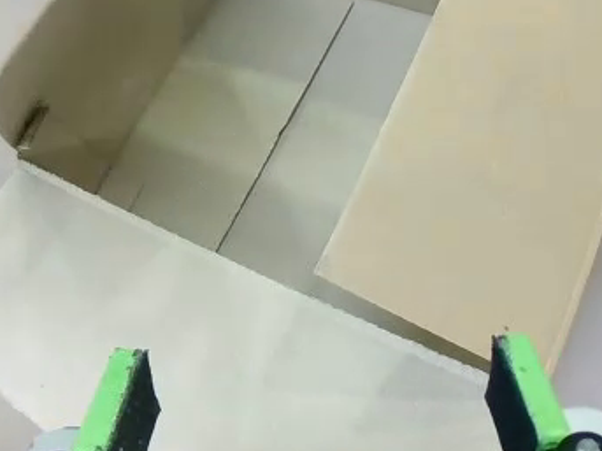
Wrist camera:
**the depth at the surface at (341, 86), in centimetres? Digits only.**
47.5

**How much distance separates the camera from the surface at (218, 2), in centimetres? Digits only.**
54.5

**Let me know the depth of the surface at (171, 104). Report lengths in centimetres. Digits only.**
53.5

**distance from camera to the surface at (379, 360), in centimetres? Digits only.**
29.3

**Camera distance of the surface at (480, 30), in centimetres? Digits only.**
29.1

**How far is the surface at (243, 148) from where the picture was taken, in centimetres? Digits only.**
49.0

